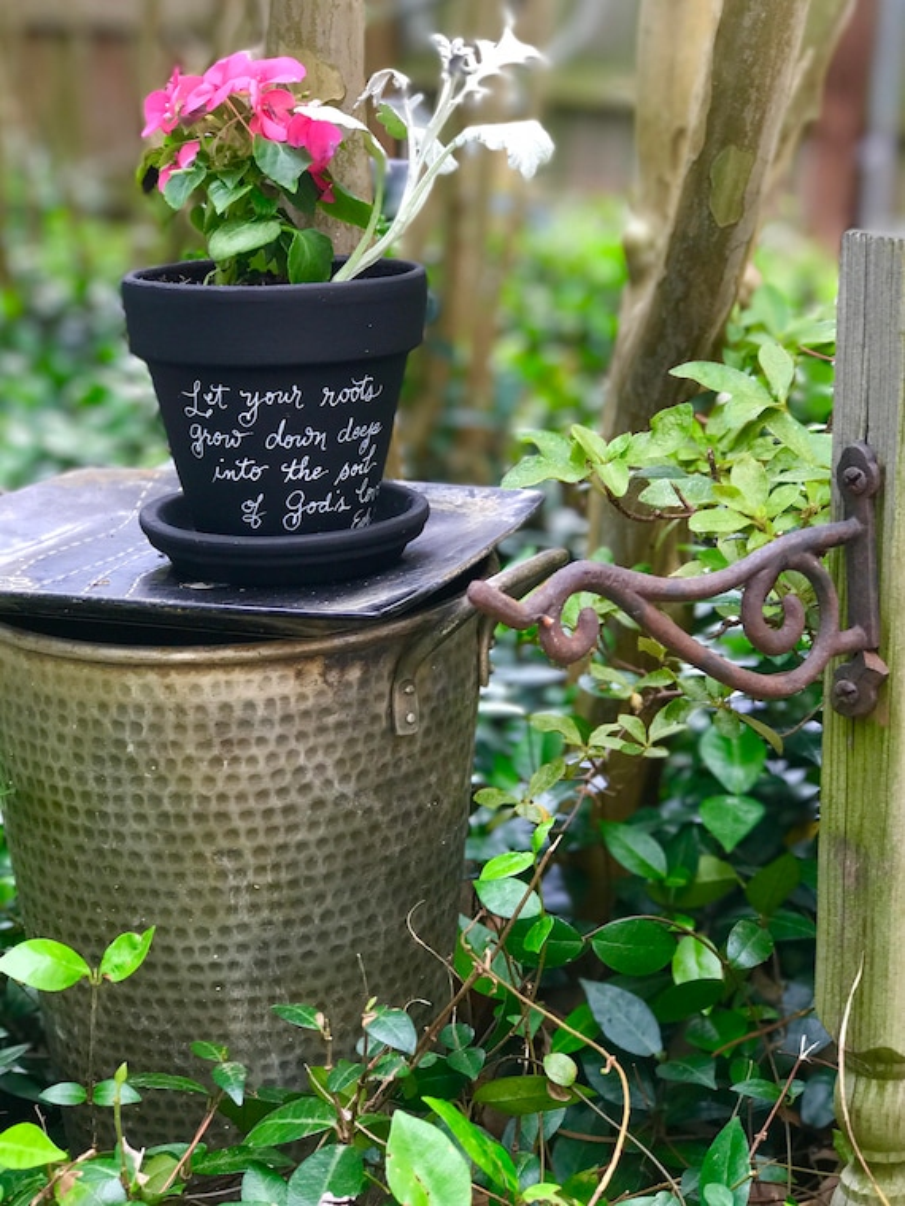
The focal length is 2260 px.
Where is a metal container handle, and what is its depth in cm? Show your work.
Position in the image: (453, 624)
Opposite edges: (391, 708), (564, 549)
Size in pixels = √((564 - 391)² + (708 - 549)²) = 235 px
Physical size ≈ 12.6 cm
Distance = focal length × physical size / size in pixels = 2260 × 12.6 / 235 = 121.2 cm
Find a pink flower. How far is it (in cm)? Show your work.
Position in the image: (243, 78)
Opposite edges: (188, 99), (300, 64)
Size in pixels = √((300 - 188)² + (99 - 64)²) = 117 px
Physical size ≈ 6.1 cm
Distance = focal length × physical size / size in pixels = 2260 × 6.1 / 117 = 117.8 cm
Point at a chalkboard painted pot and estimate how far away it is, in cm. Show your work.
Position in the image: (278, 391)
Opposite edges: (123, 283), (383, 467)
Size in pixels = √((383 - 123)² + (467 - 283)²) = 319 px
Physical size ≈ 16.6 cm
Distance = focal length × physical size / size in pixels = 2260 × 16.6 / 319 = 117.6 cm
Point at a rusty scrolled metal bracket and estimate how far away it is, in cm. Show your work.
Position in the image: (754, 600)
Opposite edges: (475, 606), (875, 591)
Size in pixels = √((875 - 475)² + (606 - 591)²) = 400 px
Physical size ≈ 19.1 cm
Distance = focal length × physical size / size in pixels = 2260 × 19.1 / 400 = 107.9 cm
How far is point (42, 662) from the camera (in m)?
1.197
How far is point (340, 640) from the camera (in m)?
1.173
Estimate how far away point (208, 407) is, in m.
1.177
